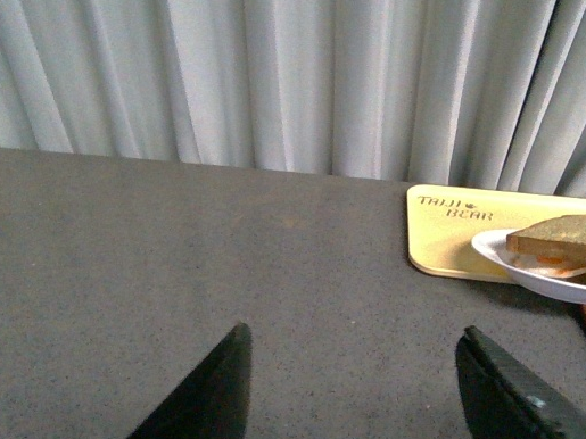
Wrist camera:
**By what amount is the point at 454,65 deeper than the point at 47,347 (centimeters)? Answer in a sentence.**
The extra depth of the point at 454,65 over the point at 47,347 is 17.3 centimeters.

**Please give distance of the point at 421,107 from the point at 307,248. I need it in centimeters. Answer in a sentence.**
The point at 421,107 and the point at 307,248 are 27.6 centimeters apart.

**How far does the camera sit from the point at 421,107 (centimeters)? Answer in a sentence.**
The point at 421,107 has a depth from the camera of 66.0 centimeters.

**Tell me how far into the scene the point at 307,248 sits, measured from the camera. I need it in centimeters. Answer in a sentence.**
The point at 307,248 has a depth from the camera of 57.0 centimeters.

